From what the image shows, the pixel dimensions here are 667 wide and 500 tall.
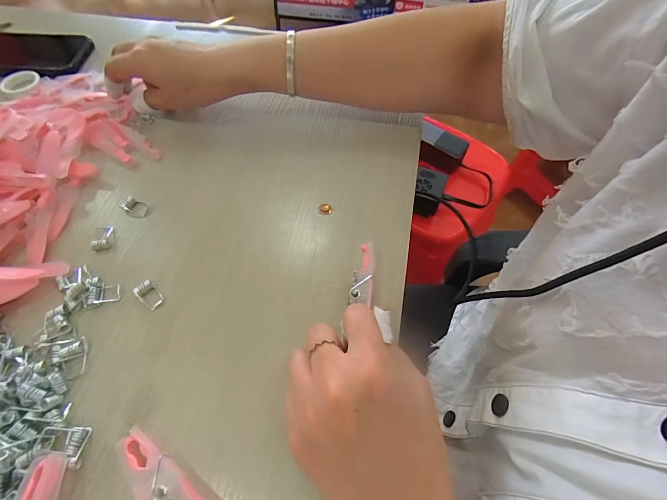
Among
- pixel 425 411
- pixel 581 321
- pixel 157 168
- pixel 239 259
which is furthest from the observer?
pixel 157 168

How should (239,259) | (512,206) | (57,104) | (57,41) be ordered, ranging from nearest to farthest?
(239,259) < (57,104) < (57,41) < (512,206)

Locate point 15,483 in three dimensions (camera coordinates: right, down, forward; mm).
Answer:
(-186, 137, 195)

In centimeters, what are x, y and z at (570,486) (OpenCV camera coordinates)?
(12.1, 12.1, 17.0)

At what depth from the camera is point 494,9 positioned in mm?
259

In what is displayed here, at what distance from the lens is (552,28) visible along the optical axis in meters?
0.22

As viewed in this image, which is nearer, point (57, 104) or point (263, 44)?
point (263, 44)

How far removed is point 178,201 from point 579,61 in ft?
1.04

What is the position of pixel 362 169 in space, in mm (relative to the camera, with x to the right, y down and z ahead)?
(28, -76, 315)

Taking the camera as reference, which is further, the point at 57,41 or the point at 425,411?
the point at 57,41

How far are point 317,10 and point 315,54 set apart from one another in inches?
63.29

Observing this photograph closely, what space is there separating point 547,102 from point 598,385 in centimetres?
18.4

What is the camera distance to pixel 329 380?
0.563 ft

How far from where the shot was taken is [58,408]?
21.7 centimetres

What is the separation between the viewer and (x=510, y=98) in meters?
0.25

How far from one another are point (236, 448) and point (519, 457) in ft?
0.56

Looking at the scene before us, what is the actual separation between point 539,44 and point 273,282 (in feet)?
0.81

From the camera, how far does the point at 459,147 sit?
0.62m

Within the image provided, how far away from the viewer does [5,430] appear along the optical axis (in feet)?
0.66

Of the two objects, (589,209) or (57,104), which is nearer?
(589,209)

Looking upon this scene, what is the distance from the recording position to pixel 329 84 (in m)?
0.30

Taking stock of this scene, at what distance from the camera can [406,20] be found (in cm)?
27.4

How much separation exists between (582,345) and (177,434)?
9.84 inches
